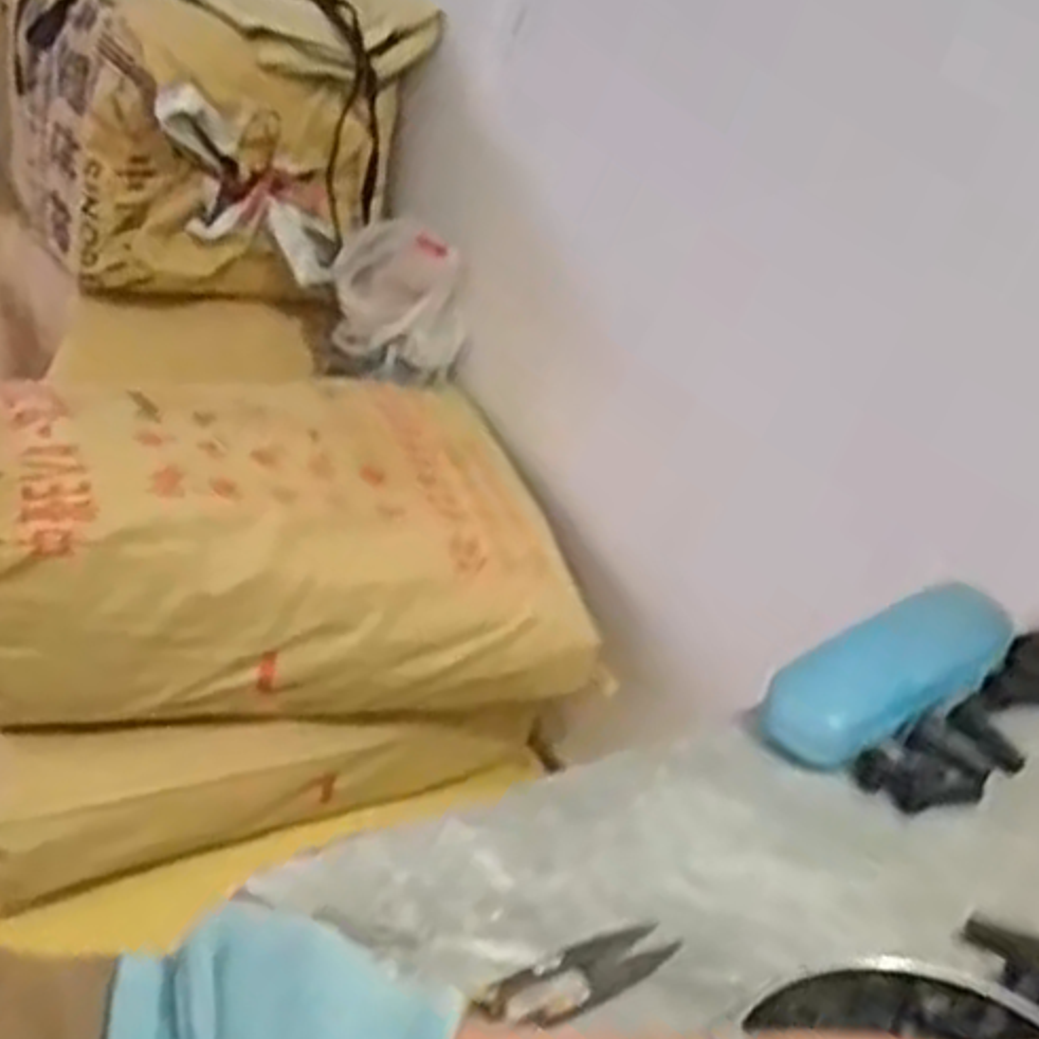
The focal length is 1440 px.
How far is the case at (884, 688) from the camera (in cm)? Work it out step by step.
Endpoints: (767, 743), (1002, 607)
Real size ≈ 12.6 cm
Size in pixels = √((1002 − 767)² + (743 − 607)²) = 272 px
Distance from the camera = focal length × real size / size in pixels = 1440 × 12.6 / 272 = 66.7 cm
